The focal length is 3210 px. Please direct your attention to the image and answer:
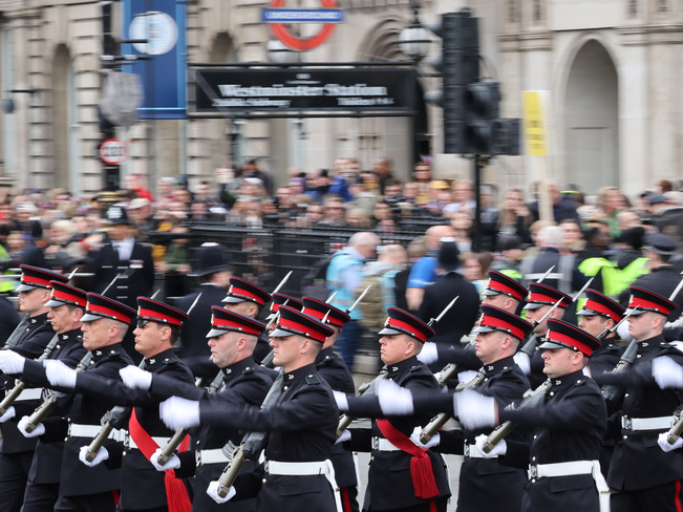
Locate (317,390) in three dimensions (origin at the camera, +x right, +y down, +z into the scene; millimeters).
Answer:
(-106, 593, 14126)

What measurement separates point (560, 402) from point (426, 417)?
1869mm

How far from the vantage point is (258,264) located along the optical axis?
32.2 meters

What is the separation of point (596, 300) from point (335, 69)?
1387cm

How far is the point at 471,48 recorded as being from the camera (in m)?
26.1

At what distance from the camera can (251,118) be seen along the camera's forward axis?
32.8 metres

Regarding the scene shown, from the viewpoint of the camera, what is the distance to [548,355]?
48.2 feet

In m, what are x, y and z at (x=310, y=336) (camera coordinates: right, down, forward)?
(-0.14, 0.36, 14.49)

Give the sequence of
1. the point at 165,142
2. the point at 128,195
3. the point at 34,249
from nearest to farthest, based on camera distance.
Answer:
1. the point at 34,249
2. the point at 128,195
3. the point at 165,142

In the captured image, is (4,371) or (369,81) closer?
(4,371)

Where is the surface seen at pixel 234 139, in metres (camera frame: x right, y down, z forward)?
(-1.77, -1.94, 53.27)

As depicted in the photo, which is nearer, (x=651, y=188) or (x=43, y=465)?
(x=43, y=465)

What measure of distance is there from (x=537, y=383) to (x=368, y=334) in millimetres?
10438

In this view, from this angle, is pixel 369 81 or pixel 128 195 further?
pixel 128 195

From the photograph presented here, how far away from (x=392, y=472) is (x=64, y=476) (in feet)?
5.54

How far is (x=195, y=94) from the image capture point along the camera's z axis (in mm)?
33206

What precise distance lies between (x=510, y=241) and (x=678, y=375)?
32.3ft

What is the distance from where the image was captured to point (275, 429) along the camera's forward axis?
13.9m

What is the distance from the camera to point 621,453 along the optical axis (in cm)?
1727

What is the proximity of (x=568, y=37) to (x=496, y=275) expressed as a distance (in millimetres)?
26643

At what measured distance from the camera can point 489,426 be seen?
14423mm

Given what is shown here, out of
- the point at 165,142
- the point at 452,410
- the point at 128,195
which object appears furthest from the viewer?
the point at 165,142

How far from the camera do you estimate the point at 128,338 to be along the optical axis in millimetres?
22923
